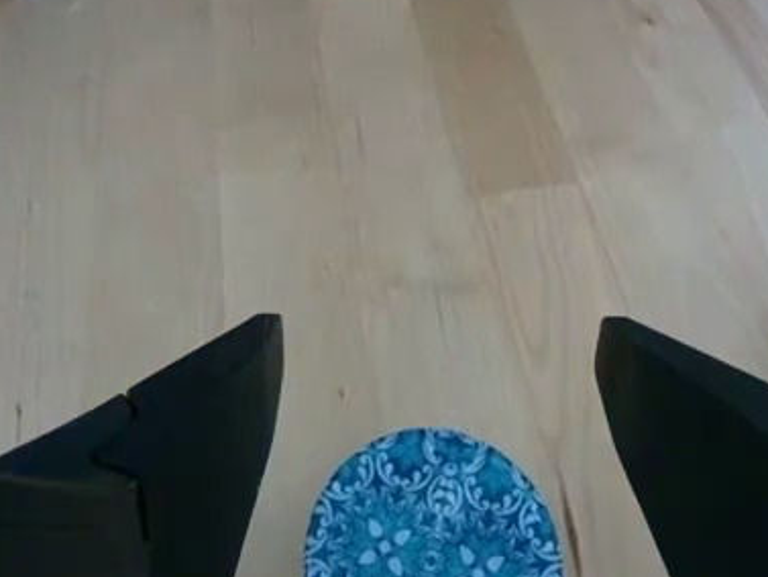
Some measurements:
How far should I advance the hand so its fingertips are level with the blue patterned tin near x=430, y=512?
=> Around 0.034 meters
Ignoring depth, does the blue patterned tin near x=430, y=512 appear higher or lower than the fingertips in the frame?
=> Lower
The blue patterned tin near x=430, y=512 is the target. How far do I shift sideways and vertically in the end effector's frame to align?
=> Right 0.003 meters, down 0.067 meters
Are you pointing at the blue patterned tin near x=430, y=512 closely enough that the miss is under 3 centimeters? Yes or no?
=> No
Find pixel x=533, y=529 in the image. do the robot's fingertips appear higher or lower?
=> Higher
